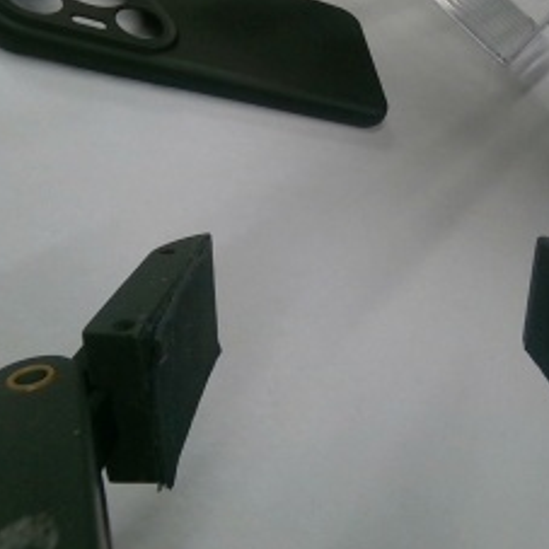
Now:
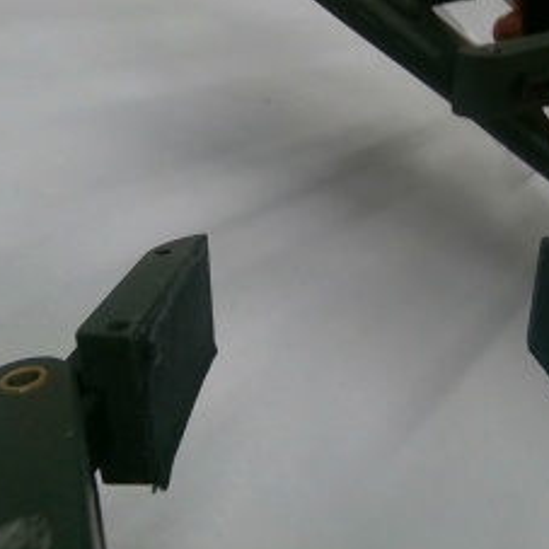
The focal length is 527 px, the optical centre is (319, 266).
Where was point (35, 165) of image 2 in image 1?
[0, 107]
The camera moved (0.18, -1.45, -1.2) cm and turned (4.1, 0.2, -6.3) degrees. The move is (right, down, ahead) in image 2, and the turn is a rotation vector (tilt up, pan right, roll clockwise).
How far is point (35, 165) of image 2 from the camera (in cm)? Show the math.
Same point in image 1: (0, 107)
Lens distortion: small
Corrected for the turn = (0, 107) rotated by (-4.1, -0.2, 6.3) degrees = (21, 114)
Parallax in y = 114 - 165 = -51 px
Pixels from centre = 114 - 266 = -152 px
Depth = (focal length * move down - pixels from centre * move ahead) / parallax = (527 * (-1.45) - (-152) * (-1.2)) / (-51) = (-764.15 - 182.4) / (-51) = -946.55 / (-51) = 18.6 cm
